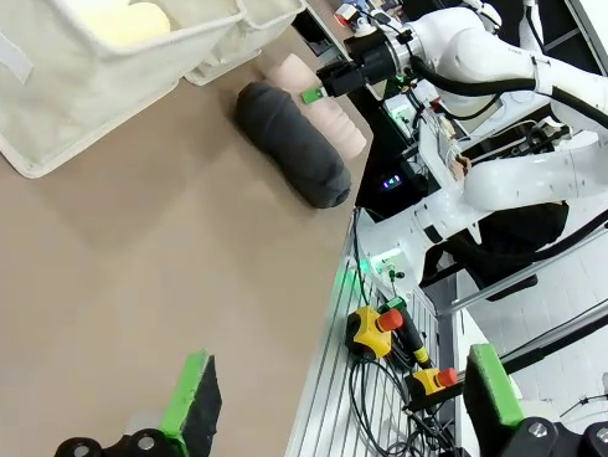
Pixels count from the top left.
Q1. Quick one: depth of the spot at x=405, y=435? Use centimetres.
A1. 82.7 centimetres

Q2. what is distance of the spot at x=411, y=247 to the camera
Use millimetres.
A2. 1028 millimetres

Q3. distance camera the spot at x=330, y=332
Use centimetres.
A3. 80.5 centimetres

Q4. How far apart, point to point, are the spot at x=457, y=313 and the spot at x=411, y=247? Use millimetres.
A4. 389 millimetres

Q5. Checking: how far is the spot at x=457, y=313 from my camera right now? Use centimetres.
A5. 127.9 centimetres

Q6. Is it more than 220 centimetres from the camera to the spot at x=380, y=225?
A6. No

